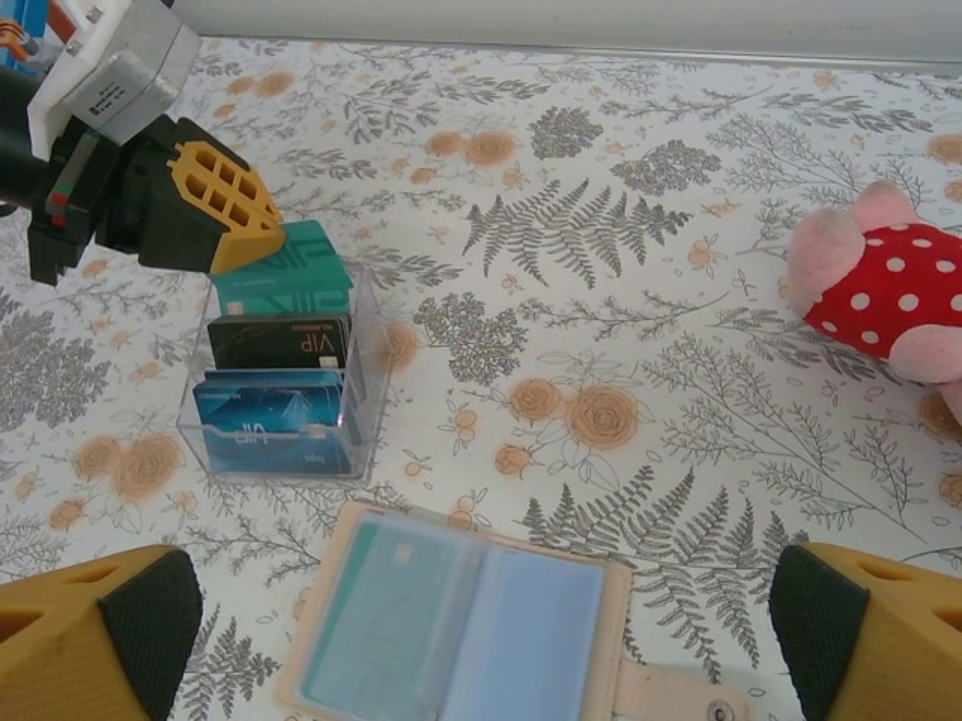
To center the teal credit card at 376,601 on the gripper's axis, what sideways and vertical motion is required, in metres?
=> left by 0.054 metres, then down by 0.170 metres
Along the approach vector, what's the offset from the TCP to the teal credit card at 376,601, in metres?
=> 0.145 metres
